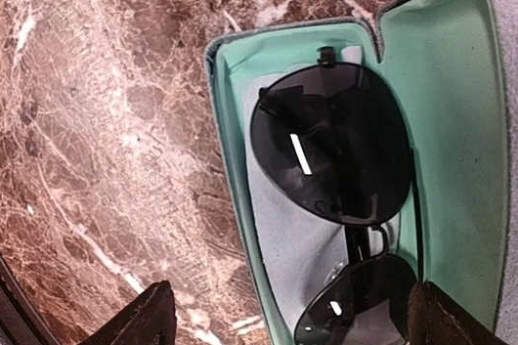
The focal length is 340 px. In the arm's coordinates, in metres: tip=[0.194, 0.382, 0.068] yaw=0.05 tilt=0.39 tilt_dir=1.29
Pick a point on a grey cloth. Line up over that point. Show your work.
Grey cloth: at (301, 244)
Going straight down, the gripper lands at: (279, 249)
Error right in the picture ≈ 0.009 m
Error up in the picture ≈ 0.002 m
Picture right, in the arm's axes = (cos(yaw), sin(yaw)) = (cos(0.05), sin(0.05)) = (0.999, 0.050)
Picture up, in the arm's axes = (-sin(yaw), cos(yaw)) = (-0.050, 0.999)
Move = error right × picture right + error up × picture up = 0.009 × (0.999, 0.050) + 0.002 × (-0.050, 0.999) = (0.009, 0.002) m
Target = tip + move = (0.194, 0.382) + (0.009, 0.002) = (0.203, 0.384) m
Length of the move = √(0.009² + 0.002²) = 0.009 m
Lined up before moving (within 0.02 m)? 0.009 < 0.02, so yes
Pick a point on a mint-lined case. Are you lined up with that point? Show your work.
Mint-lined case: at (454, 45)
Going straight down, the gripper lands at: (279, 249)
Error right in the picture ≈ 0.053 m
Error up in the picture ≈ 0.078 m
Picture right, in the arm's axes = (cos(yaw), sin(yaw)) = (cos(0.05), sin(0.05)) = (0.999, 0.050)
Picture up, in the arm's axes = (-sin(yaw), cos(yaw)) = (-0.050, 0.999)
Move = error right × picture right + error up × picture up = 0.053 × (0.999, 0.050) + 0.078 × (-0.050, 0.999) = (0.049, 0.081) m
Target = tip + move = (0.194, 0.382) + (0.049, 0.081) = (0.243, 0.463) m
Length of the move = √(0.049² + 0.081²) = 0.095 m
Lined up (within 0.02 m)? 0.095 ≥ 0.02, so no
